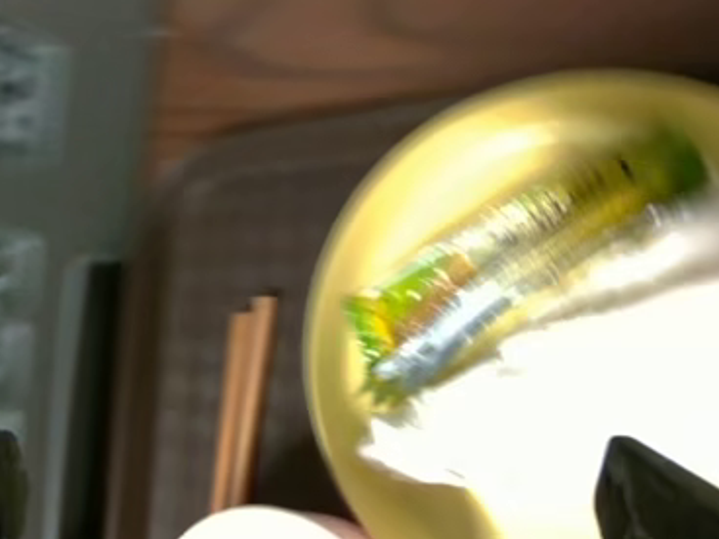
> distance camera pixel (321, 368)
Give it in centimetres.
It's 25.6 centimetres away.
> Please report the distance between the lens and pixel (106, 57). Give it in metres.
Looks like 0.322 metres.
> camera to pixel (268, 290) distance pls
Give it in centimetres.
Roughly 28.7 centimetres from the viewpoint.
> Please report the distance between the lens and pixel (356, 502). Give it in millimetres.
Roughly 243 millimetres from the viewpoint.
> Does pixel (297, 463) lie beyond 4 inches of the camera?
Yes.
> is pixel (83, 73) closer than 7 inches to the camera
No.
